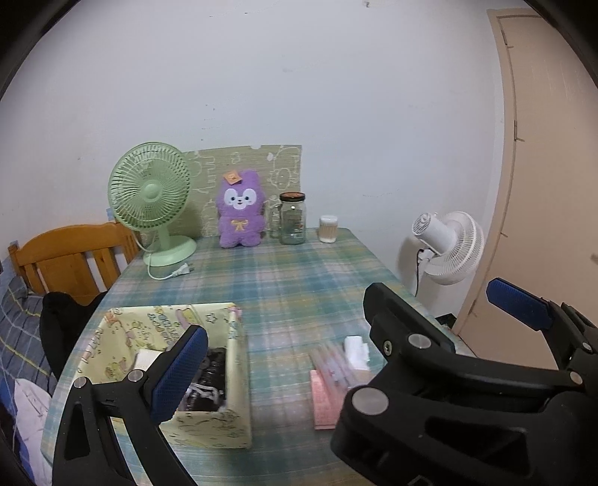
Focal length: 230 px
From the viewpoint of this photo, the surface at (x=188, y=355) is 8.9 cm away.
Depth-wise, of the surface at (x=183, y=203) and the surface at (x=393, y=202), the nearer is the surface at (x=183, y=203).
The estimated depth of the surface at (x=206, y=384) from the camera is 21.5 cm.
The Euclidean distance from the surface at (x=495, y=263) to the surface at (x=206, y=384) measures 135.0 cm.
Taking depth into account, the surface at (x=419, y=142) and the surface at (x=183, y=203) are 82.1 cm apart.
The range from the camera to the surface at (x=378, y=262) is 57.5 cm.
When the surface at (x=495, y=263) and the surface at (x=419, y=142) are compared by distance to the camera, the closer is the surface at (x=419, y=142).
